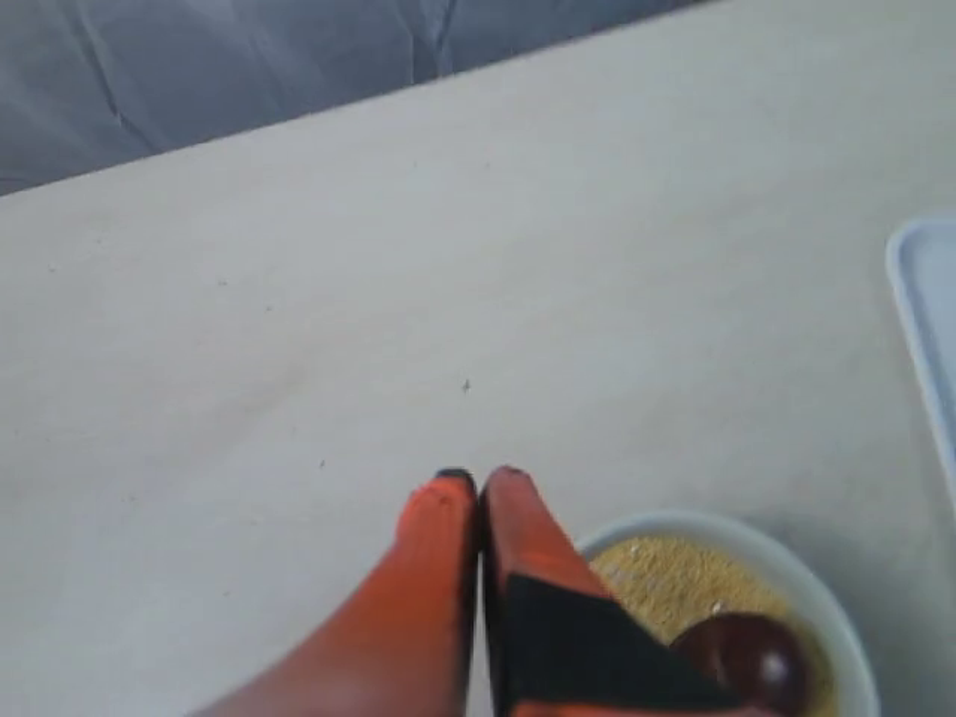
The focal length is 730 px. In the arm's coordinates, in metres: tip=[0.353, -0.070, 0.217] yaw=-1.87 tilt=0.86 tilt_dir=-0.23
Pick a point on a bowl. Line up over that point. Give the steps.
Bowl: at (744, 544)
Going straight down, the gripper lands at: (521, 654)
Offset right in the picture ≈ 0.090 m
Offset up in the picture ≈ 0.034 m
Picture right, in the arm's axes = (cos(yaw), sin(yaw)) = (cos(-1.87), sin(-1.87)) = (-0.295, -0.956)
Picture up, in the arm's axes = (-sin(yaw), cos(yaw)) = (0.956, -0.295)
Move = offset right × picture right + offset up × picture up = 0.090 × (-0.295, -0.956) + 0.034 × (0.956, -0.295) = (0.006, -0.096) m
Goal = tip + move = (0.353, -0.070) + (0.006, -0.096) = (0.359, -0.166) m
Length of the move = √(0.006² + (-0.096)²) = 0.096 m
Lined up to begin with (within 0.02 m)? 0.096 ≥ 0.02, so no
